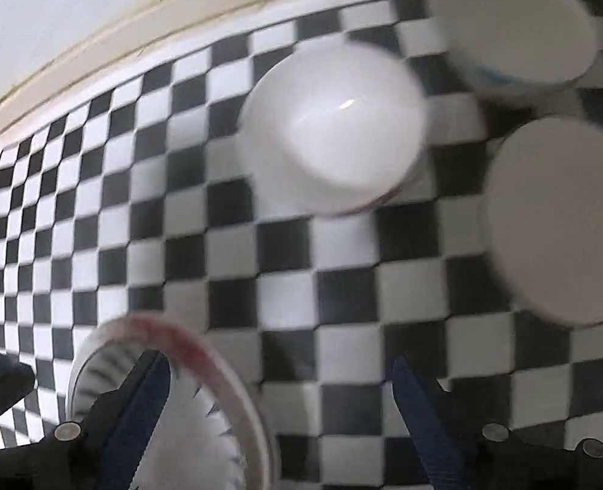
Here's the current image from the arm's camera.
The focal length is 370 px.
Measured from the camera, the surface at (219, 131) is 283 millimeters away.
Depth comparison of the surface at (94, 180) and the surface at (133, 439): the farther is the surface at (94, 180).
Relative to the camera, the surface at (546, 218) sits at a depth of 153 millimeters.
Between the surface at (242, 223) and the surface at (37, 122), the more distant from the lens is the surface at (37, 122).
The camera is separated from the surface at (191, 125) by 294 millimeters.
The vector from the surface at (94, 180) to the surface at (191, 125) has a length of 121 millimeters.
